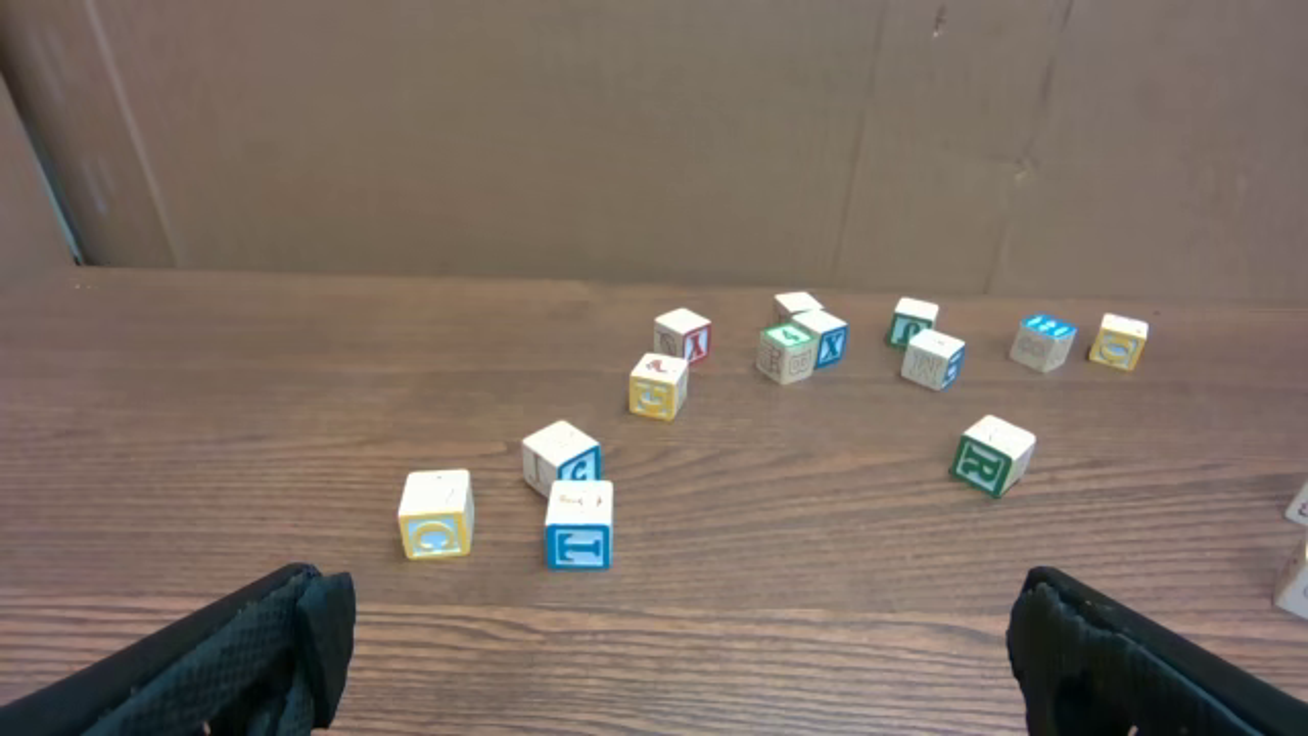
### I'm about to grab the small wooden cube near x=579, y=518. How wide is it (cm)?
3.0 centimeters

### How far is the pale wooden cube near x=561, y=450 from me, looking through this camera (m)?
0.346 meters

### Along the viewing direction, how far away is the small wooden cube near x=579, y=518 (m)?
0.305 meters

